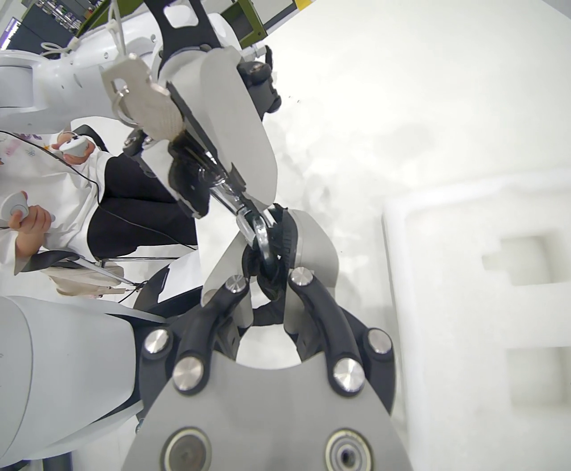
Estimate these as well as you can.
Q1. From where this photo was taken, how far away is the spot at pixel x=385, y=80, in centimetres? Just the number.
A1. 28.1

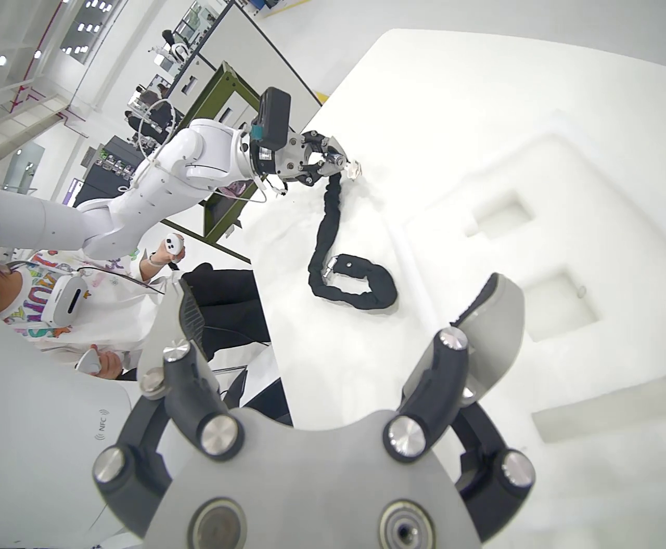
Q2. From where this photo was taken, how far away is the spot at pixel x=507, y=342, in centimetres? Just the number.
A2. 7.6

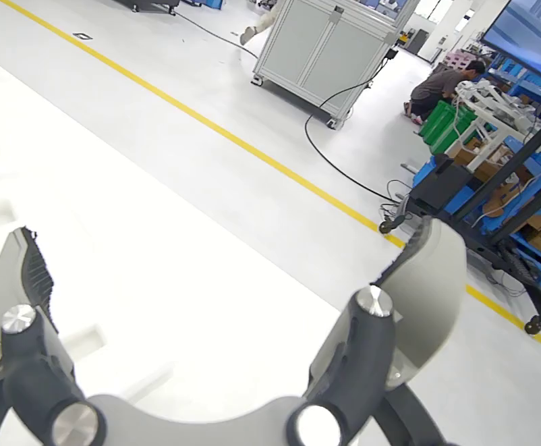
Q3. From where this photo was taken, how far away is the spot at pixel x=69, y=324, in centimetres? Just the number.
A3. 26.4

